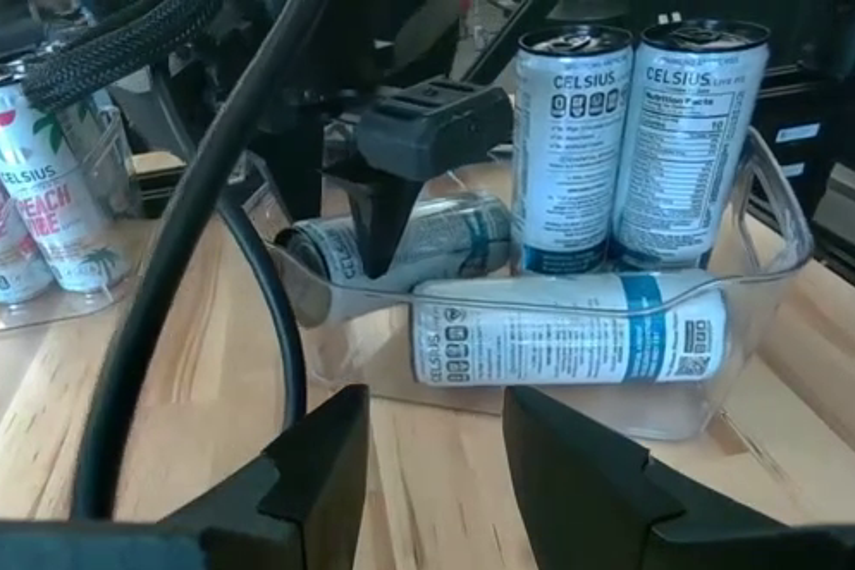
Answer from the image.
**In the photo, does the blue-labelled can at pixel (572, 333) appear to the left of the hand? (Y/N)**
N

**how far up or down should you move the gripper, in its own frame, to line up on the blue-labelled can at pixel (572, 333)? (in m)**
down: 0.041

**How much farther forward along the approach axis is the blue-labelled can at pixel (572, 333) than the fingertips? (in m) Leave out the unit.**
0.145

